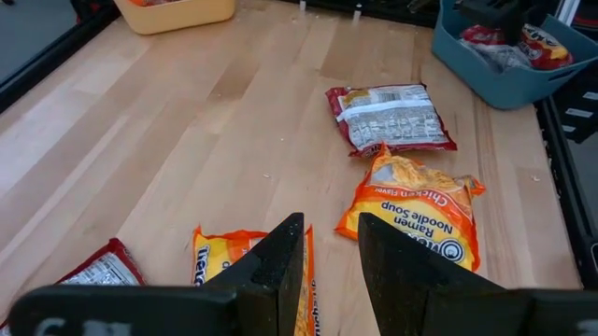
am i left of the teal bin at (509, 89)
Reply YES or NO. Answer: YES
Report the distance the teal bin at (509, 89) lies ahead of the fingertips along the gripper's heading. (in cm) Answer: 33.0
